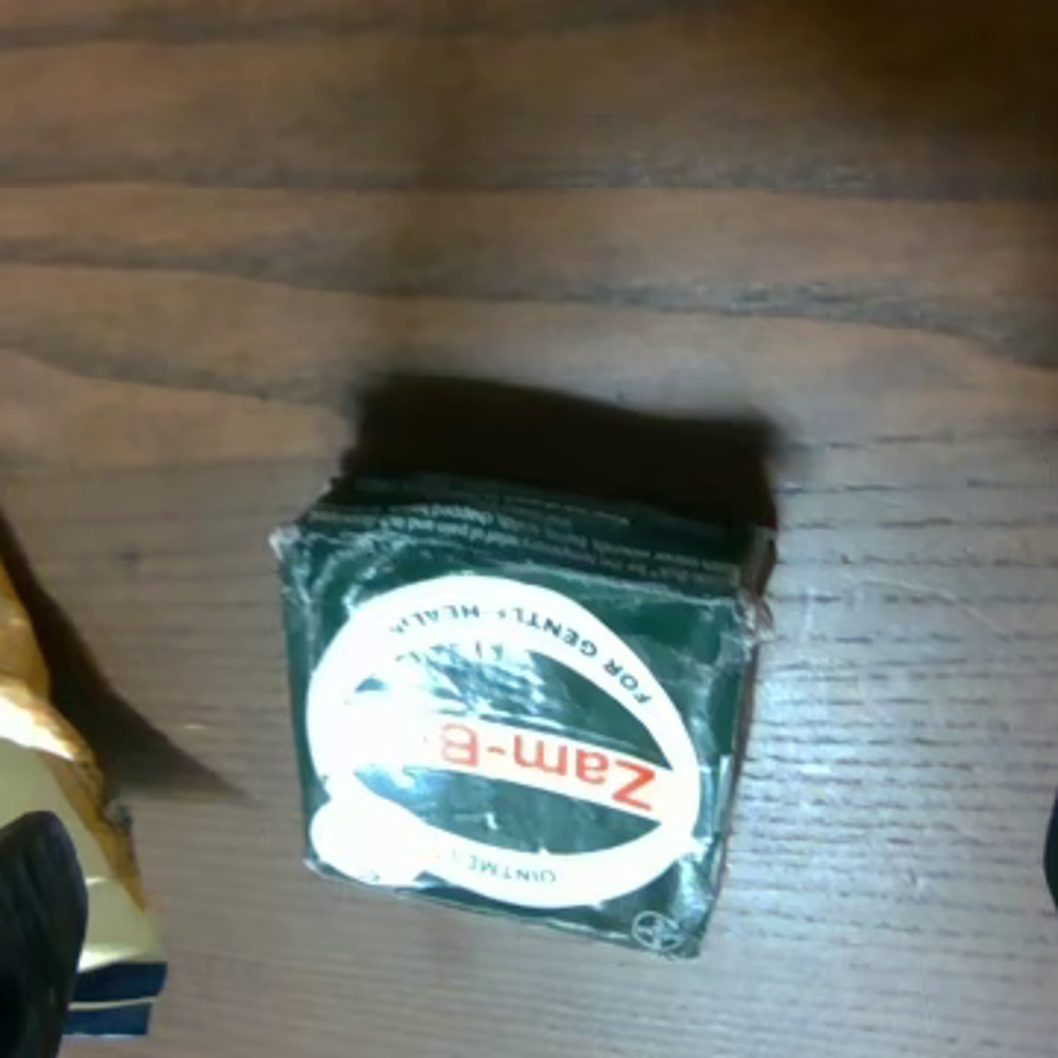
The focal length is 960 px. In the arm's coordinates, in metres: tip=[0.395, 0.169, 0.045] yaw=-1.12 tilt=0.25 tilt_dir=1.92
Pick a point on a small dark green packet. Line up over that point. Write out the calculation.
Small dark green packet: at (521, 618)
Spot straight below the gripper: (590, 717)
Gap right in the picture ≈ -0.010 m
Gap up in the picture ≈ 0.012 m
Picture right, in the arm's axes = (cos(yaw), sin(yaw)) = (cos(-1.12), sin(-1.12)) = (0.436, -0.900)
Picture up, in the arm's axes = (-sin(yaw), cos(yaw)) = (0.900, 0.436)
Move = gap right · picture right + gap up · picture up = -0.010 · (0.436, -0.900) + 0.012 · (0.900, 0.436) = (0.006, 0.014) m
New position = tip + move = (0.395, 0.169) + (0.006, 0.014) = (0.401, 0.183) m
Distance to move = √(0.006² + 0.014²) = 0.015 m
Lined up to begin with (within 0.02 m)? 0.015 < 0.02, so yes
